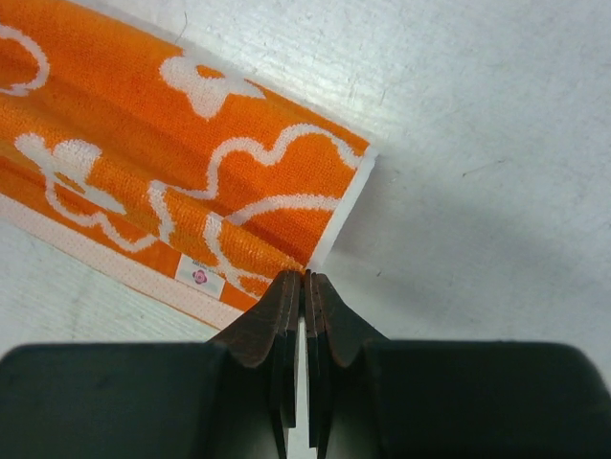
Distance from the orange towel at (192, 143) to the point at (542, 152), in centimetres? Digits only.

17

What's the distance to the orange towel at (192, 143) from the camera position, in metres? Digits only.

0.19

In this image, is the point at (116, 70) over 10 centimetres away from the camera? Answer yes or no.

yes

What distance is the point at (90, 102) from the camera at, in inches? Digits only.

8

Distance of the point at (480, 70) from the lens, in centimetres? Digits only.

18

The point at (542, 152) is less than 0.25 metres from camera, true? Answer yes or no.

yes

